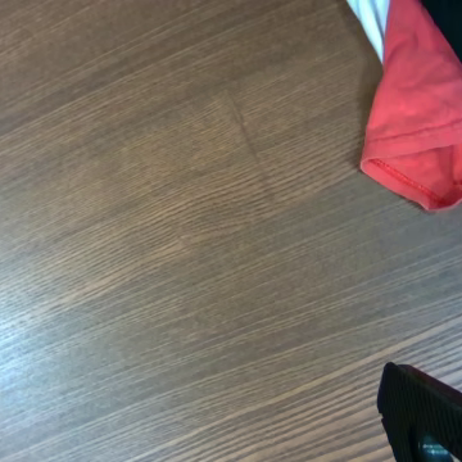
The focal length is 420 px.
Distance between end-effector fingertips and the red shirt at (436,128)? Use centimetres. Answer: 28.2 cm.
